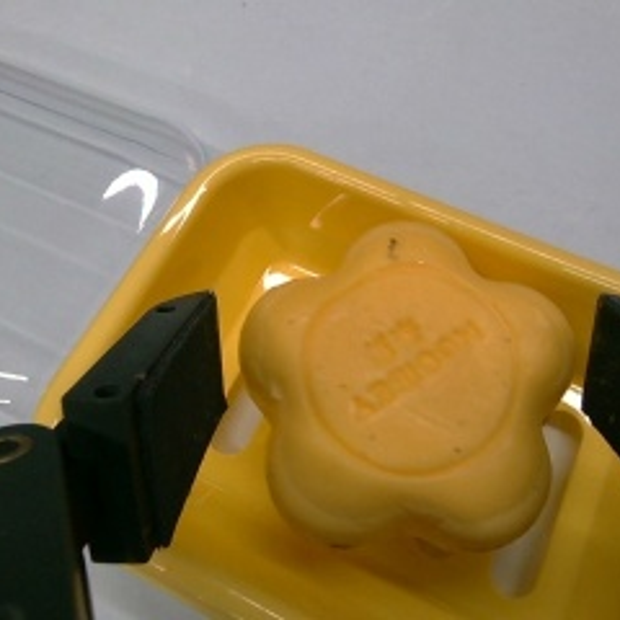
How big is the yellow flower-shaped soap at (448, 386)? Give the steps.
Actual span ~ 5.7 cm
Edge pixels: (247, 378), (562, 391)
Span in the image = sqrt((562 - 247)**2 + (391 - 378)**2) = 315 px
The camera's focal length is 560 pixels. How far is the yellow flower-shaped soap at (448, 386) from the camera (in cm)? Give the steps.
Distance from the camera = focal length * actual span / span in the image = 560 * 5.7 / 315 = 10.1 cm
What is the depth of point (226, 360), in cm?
13.8
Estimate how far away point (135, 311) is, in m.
0.117
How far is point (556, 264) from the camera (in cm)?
11.8
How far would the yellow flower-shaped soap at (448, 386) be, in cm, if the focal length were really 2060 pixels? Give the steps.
Distance from the camera = focal length * actual span / span in the image = 2060 * 5.7 / 315 = 37.3 cm
